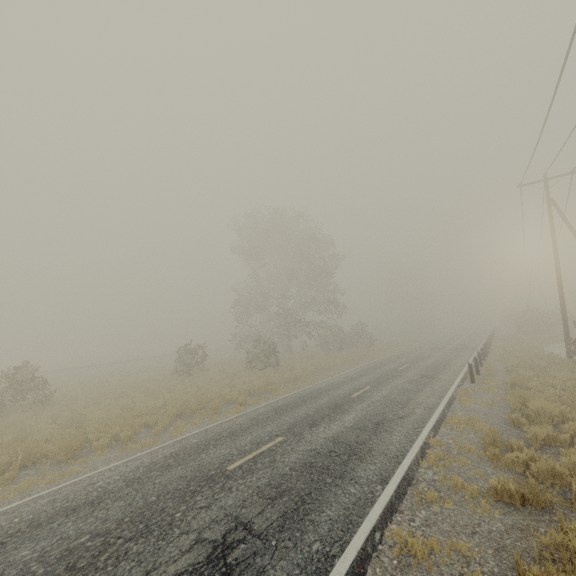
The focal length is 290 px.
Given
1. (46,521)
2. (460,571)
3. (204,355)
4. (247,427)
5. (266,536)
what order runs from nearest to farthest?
(460,571), (266,536), (46,521), (247,427), (204,355)

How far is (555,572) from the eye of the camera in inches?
137

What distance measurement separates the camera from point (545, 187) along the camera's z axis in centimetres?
1905

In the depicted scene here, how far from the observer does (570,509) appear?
517cm

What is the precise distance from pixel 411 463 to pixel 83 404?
1838 centimetres

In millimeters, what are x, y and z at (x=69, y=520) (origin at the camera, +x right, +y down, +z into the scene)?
(-4289, 4572, 5660)

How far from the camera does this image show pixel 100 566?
441 centimetres

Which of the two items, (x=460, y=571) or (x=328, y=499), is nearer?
(x=460, y=571)

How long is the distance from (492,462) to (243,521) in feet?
19.7

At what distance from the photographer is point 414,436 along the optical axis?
8.45m

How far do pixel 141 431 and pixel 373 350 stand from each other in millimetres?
26667

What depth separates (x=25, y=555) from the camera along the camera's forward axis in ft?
15.7

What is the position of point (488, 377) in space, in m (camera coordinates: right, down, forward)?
(11.06, 4.95, 15.91)

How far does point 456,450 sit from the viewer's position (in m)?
7.64

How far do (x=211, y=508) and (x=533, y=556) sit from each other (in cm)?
533

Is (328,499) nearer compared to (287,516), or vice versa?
(287,516)

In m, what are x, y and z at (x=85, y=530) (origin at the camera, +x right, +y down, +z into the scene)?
(-3.74, 4.46, 5.30)

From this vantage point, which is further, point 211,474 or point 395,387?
point 395,387

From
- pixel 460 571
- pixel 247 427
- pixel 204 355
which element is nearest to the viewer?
pixel 460 571

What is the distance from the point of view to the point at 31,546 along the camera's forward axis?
500cm

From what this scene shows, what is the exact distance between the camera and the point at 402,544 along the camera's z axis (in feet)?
15.0
